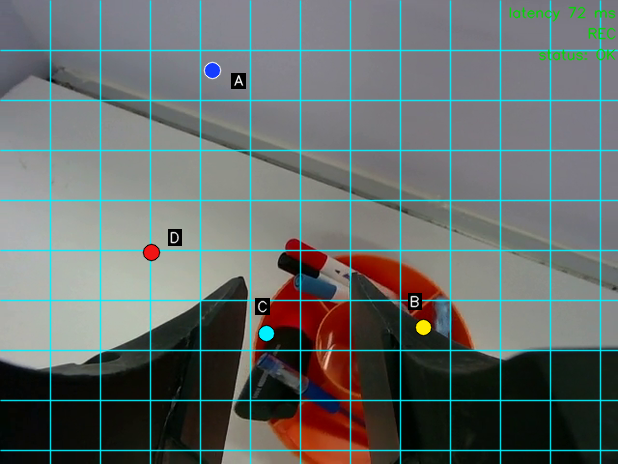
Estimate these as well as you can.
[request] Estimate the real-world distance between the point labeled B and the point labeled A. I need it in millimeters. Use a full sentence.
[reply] Going straight from the point labeled B to the point labeled A covers 415 mm.
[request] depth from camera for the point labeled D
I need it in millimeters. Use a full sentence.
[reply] Relative to the camera, the point labeled D sits at a depth of 402 mm.
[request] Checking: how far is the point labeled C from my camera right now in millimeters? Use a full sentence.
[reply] The camera is separated from the point labeled C by 265 mm.
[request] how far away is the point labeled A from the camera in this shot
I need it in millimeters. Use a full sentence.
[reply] Measured from the camera, the point labeled A is 425 mm away.
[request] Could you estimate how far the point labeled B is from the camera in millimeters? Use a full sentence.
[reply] Measured from the camera, the point labeled B is 94 mm away.
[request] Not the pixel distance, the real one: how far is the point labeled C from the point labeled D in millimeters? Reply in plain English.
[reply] Straight-line distance, the point labeled C to the point labeled D: 200 mm.
